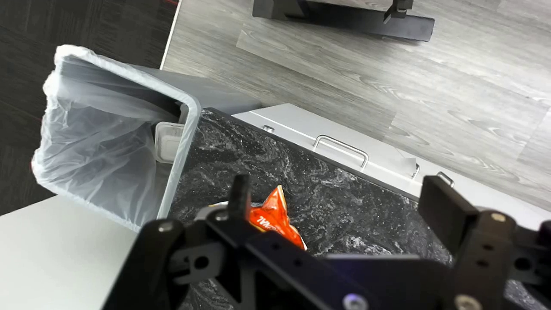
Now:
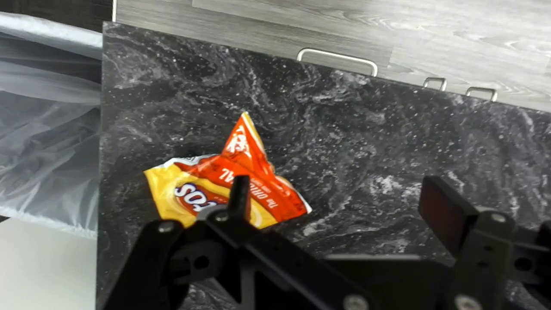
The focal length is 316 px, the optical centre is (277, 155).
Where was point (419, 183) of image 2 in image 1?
[376, 245]
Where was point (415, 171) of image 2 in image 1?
[375, 237]
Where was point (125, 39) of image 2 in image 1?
[213, 122]
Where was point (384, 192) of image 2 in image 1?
[354, 246]
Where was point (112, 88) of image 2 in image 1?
[197, 148]
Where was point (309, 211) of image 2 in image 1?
[305, 248]
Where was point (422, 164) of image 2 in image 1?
[380, 234]
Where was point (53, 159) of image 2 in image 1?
[113, 163]
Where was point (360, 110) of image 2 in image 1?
[348, 195]
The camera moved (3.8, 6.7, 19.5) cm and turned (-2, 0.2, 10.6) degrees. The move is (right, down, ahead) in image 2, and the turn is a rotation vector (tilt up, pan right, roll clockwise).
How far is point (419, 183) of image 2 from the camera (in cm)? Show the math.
In image 1: (376, 245)
Lens distortion: small
Corrected for the turn = (376, 245) rotated by (2, -0.2, -10.6) degrees = (388, 214)
Disparity in x = 388 - 419 = -31 px
Pixels from centre = 388 - 277 = 111 px
Depth = (focal length * move right - pixels from centre * move ahead) / disparity = (316 * 3.8 - 111 * 19.5) / (-31) = (1200.8 - 2164.5) / (-31) = -963.7 / (-31) = 31.1 cm
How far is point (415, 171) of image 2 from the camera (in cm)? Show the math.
In image 1: (375, 237)
Lens distortion: small
Corrected for the turn = (375, 237) rotated by (2, -0.2, -10.6) degrees = (385, 206)
Disparity in y = 206 - 171 = 35 px
Pixels from centre = 206 - 155 = 51 px
Depth = (focal length * move down - pixels from centre * move ahead) / disparity = (316 * 6.7 - 51 * 19.5) / 35 = (2117.2 - 994.5) / 35 = 1122.7 / 35 = 32.1 cm
